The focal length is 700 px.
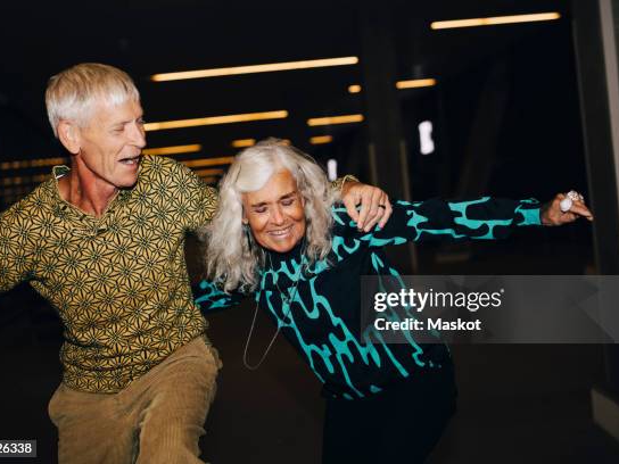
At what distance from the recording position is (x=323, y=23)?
11060 mm

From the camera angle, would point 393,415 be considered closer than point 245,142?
Yes

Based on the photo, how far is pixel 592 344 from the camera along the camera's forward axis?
658cm

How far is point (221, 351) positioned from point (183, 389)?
5.28m

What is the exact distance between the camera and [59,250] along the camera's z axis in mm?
2132

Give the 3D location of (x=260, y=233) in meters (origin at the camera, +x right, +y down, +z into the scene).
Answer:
(-0.16, 0.01, 2.27)

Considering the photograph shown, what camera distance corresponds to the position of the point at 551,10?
463 inches

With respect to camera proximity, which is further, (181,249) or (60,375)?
(60,375)

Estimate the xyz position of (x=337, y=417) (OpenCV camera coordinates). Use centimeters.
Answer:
(10, 65, 245)

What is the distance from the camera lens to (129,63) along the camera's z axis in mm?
12434

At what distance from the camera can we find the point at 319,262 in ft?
7.42

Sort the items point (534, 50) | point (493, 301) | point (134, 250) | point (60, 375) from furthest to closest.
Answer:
1. point (534, 50)
2. point (493, 301)
3. point (60, 375)
4. point (134, 250)

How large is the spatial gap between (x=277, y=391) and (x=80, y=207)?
11.8 feet

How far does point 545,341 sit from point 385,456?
5074 mm

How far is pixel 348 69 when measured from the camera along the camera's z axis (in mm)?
14546

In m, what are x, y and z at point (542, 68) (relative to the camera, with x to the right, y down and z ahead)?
(5.22, -3.66, 15.78)

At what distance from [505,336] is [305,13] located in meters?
5.80

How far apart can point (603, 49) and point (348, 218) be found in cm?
237

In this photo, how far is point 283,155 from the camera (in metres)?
2.33

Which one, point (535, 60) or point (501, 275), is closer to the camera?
point (501, 275)

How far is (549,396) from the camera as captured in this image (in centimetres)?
489

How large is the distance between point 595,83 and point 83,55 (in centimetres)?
956

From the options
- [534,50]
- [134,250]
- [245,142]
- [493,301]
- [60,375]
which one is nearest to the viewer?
[134,250]
